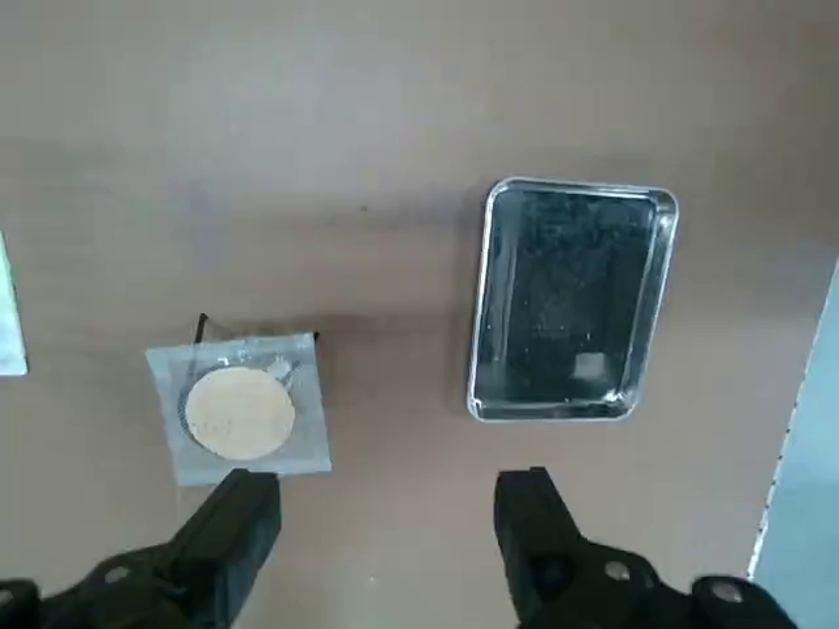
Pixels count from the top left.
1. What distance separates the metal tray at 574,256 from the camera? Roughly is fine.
Approximately 54 cm
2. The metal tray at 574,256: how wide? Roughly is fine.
Approximately 20 cm
